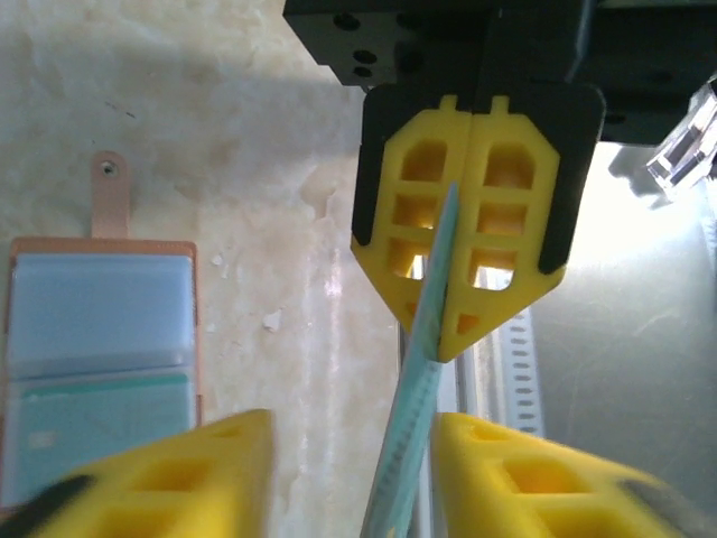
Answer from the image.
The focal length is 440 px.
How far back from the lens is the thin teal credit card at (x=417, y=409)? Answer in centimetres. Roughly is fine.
11 centimetres

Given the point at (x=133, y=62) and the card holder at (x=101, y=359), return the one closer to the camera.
The card holder at (x=101, y=359)

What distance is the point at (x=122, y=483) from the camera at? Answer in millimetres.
63 millimetres

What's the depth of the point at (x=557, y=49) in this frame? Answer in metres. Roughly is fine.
0.09 metres

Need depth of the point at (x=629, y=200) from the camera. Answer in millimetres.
536 millimetres

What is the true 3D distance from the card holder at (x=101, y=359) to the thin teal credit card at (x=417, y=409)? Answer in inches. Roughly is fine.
9 inches

